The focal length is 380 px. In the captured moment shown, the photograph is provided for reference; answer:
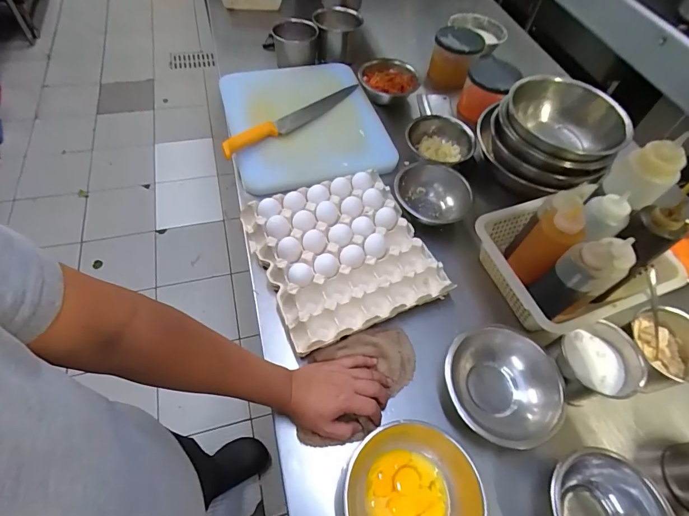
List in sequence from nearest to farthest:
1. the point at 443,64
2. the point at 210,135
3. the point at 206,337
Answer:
the point at 206,337 → the point at 443,64 → the point at 210,135

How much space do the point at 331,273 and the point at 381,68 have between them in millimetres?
644

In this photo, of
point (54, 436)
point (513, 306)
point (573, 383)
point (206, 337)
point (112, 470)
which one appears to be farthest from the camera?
point (513, 306)

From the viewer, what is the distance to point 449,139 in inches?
34.71

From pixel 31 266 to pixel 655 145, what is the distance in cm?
77.0

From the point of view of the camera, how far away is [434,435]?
48.5cm

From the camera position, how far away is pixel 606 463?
0.498 m

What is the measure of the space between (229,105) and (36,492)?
1.105 m

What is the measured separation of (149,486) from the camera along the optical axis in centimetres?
29.7

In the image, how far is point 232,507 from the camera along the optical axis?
1199mm

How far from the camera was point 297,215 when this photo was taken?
0.687 meters

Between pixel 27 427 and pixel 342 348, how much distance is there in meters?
0.419

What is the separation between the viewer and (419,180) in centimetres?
80.1

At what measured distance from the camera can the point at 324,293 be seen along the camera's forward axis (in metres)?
0.625

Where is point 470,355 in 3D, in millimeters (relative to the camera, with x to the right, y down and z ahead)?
(199, 153, 597)

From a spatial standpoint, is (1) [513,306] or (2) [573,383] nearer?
(2) [573,383]

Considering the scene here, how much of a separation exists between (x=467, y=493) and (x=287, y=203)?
53.2 centimetres

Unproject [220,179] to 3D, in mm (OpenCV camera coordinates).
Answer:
(-676, -431, 2068)

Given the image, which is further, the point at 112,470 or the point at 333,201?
the point at 333,201

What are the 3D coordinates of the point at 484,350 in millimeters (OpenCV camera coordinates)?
(223, 146, 600)

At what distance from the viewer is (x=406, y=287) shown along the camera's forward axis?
65.0cm

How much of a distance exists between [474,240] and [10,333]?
685mm

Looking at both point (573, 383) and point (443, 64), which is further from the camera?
point (443, 64)
